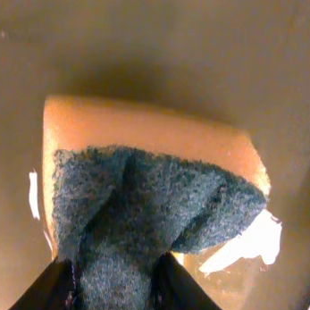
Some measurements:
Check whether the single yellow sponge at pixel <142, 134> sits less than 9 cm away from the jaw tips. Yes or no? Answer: yes
